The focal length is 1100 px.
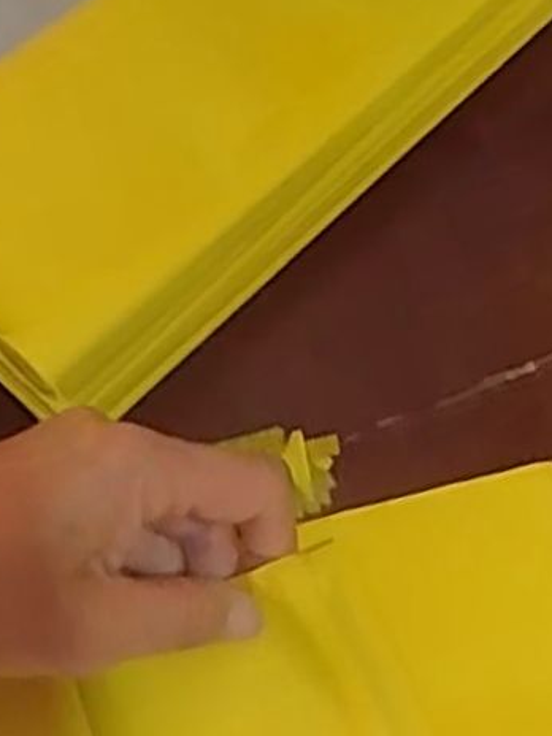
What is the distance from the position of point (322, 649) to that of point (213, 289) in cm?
13.1

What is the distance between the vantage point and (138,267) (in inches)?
14.77

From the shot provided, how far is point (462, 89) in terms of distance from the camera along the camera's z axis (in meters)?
0.482

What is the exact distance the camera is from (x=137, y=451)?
0.319 meters

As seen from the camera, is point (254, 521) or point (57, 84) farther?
point (57, 84)

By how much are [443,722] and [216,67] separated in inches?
9.59

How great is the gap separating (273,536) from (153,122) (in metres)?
0.155

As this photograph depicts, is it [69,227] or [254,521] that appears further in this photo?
[69,227]

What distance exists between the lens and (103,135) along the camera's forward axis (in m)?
0.391

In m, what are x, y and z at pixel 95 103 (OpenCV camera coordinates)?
(-0.066, -0.097, 0.397)

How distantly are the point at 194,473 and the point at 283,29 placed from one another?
186 mm

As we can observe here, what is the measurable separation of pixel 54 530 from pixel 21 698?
83mm

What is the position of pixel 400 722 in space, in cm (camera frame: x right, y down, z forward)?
(4.1, 11.8, 39.1)

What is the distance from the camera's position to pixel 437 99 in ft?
1.530

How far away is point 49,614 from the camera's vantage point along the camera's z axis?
0.989ft

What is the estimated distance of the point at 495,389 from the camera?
0.437m

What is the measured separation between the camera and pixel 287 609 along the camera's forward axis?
0.347 m

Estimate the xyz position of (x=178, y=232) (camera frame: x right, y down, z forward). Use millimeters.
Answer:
(-34, -47, 382)

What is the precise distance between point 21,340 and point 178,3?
153mm

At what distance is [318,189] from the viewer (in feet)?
1.400
